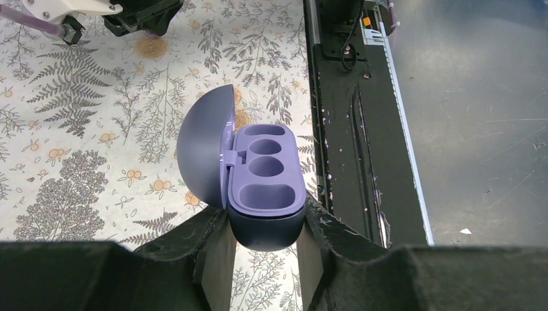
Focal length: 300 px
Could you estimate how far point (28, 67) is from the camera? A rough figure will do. Approx. 394 mm.
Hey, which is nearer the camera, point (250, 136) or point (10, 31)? Point (250, 136).
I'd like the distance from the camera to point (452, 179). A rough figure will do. Approx. 415 mm.
